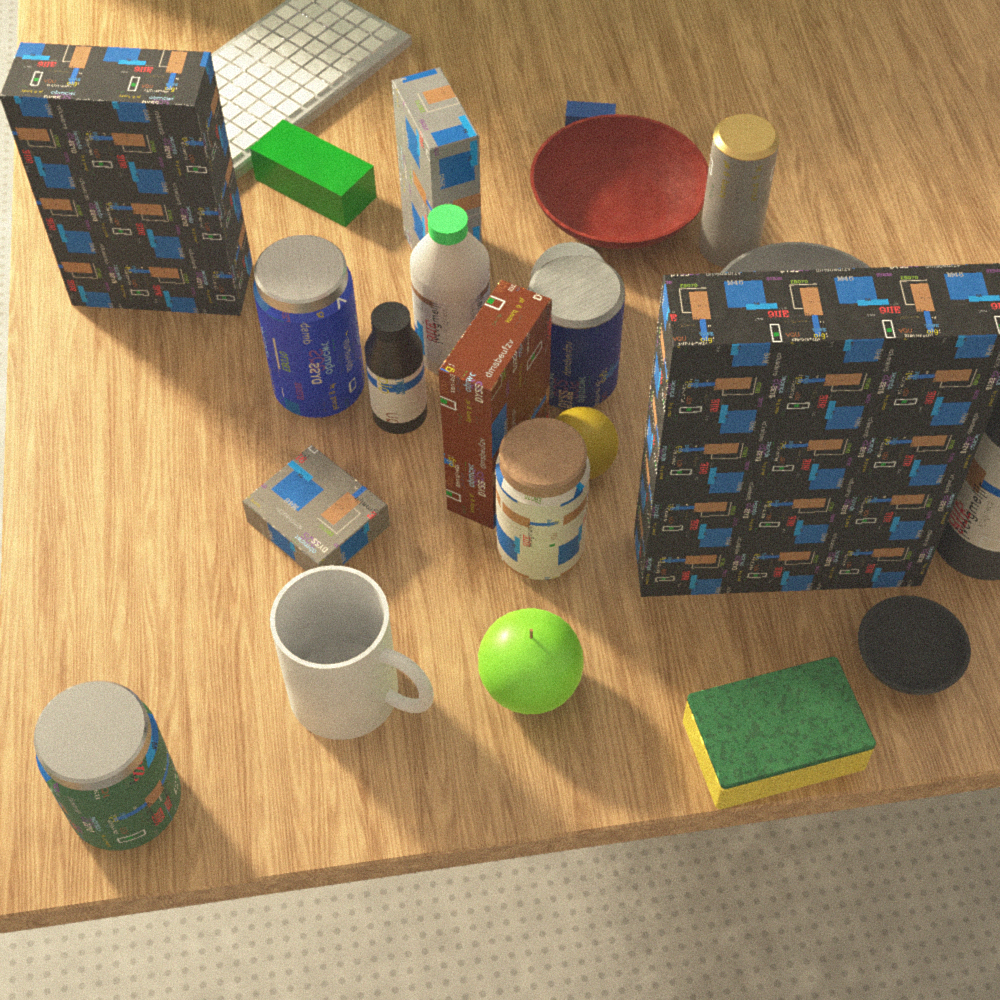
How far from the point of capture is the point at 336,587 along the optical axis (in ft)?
3.59

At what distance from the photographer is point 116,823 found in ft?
3.39

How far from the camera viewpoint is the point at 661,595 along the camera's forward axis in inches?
46.58

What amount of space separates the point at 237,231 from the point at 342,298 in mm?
173

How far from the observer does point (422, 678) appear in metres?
1.06

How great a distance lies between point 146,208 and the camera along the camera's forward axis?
124.3 cm

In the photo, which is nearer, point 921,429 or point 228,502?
point 921,429

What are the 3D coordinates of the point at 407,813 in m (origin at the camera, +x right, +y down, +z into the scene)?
(-0.063, 0.215, 1.089)

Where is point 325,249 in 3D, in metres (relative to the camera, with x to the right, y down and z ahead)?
(-0.131, -0.188, 1.192)

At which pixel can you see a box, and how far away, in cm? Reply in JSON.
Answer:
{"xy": [812, 425], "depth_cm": 101.4}

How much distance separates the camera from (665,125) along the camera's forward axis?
1.41m

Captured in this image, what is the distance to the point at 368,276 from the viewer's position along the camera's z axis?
4.485 ft

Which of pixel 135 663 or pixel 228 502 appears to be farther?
pixel 228 502

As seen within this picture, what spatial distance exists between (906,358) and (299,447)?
509 millimetres

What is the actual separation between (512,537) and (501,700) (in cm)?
12.4

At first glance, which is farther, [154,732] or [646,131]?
[646,131]

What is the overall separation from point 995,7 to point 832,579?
70.9 centimetres

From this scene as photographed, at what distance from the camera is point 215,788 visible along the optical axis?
1100mm
